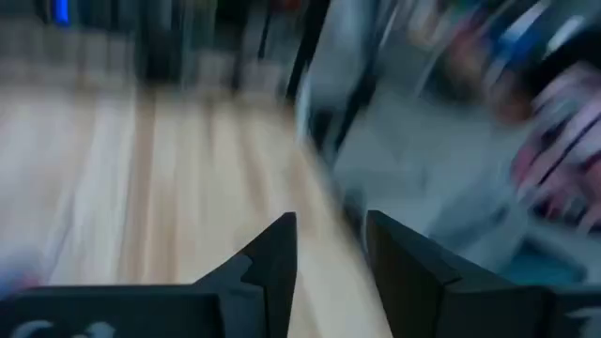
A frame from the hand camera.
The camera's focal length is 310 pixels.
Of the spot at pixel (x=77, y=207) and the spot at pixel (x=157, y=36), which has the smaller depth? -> The spot at pixel (x=77, y=207), it seems.
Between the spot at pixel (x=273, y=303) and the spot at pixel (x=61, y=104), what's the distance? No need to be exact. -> Roughly 26 in.
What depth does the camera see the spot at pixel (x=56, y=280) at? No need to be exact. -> 14 in, roughly.
